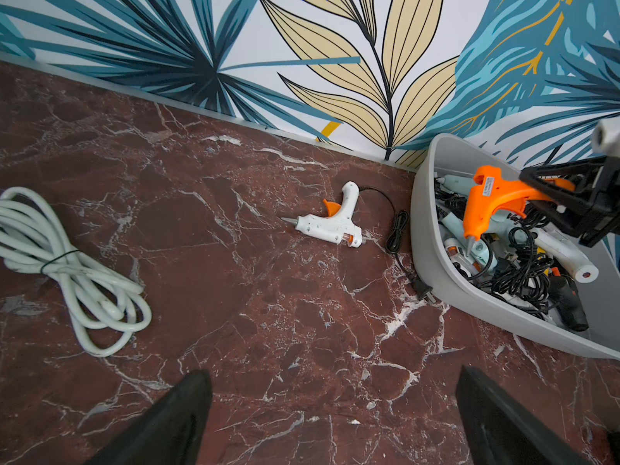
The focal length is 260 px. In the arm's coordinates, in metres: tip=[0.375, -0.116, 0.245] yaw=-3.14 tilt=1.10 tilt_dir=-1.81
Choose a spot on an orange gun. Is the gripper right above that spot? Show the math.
Orange gun: at (486, 201)
Where the gripper would land: (242, 400)
Error right in the picture ≈ 0.254 m
Error up in the picture ≈ 0.211 m
Picture right, in the arm's axes = (cos(yaw), sin(yaw)) = (cos(-3.14), sin(-3.14)) = (-1.000, -0.002)
Picture up, in the arm's axes = (-sin(yaw), cos(yaw)) = (0.002, -1.000)
Move = error right · picture right + error up · picture up = 0.254 · (-1.000, -0.002) + 0.211 · (0.002, -1.000) = (-0.254, -0.212) m
New position = tip + move = (0.375, -0.116) + (-0.254, -0.212) = (0.121, -0.328) m
Length of the move = √((-0.254)² + (-0.212)²) = 0.331 m
Lined up (within 0.02 m)? 0.331 ≥ 0.02, so no
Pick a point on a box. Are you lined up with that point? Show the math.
Box: at (425, 250)
Where the gripper would land: (242, 400)
Error right in the picture ≈ 0.228 m
Error up in the picture ≈ 0.185 m
Picture right, in the arm's axes = (cos(yaw), sin(yaw)) = (cos(-3.14), sin(-3.14)) = (-1.000, -0.002)
Picture up, in the arm's axes = (-sin(yaw), cos(yaw)) = (0.002, -1.000)
Move = error right · picture right + error up · picture up = 0.228 · (-1.000, -0.002) + 0.185 · (0.002, -1.000) = (-0.228, -0.185) m
New position = tip + move = (0.375, -0.116) + (-0.228, -0.185) = (0.147, -0.301) m
Length of the move = √((-0.228)² + (-0.185)²) = 0.294 m
Lined up (within 0.02 m)? 0.294 ≥ 0.02, so no
